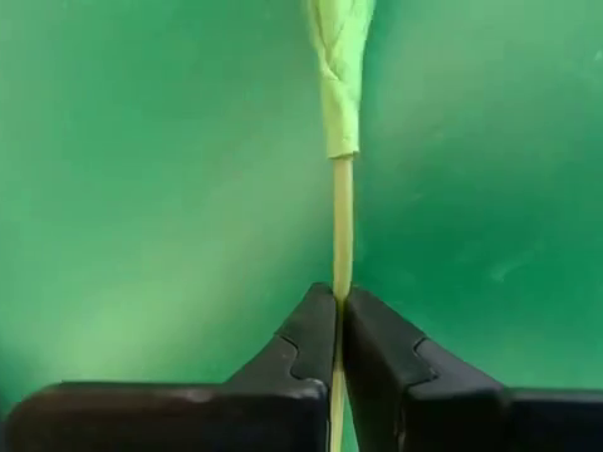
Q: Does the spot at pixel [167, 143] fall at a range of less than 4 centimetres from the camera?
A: no
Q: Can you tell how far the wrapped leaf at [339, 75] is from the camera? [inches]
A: 3.6 inches
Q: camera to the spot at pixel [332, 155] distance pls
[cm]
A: 9.4 centimetres
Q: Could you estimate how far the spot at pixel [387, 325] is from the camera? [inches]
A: 3.1 inches
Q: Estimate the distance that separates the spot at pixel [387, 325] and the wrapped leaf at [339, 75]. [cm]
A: 5.4 centimetres
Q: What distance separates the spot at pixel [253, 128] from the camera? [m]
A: 0.105 metres
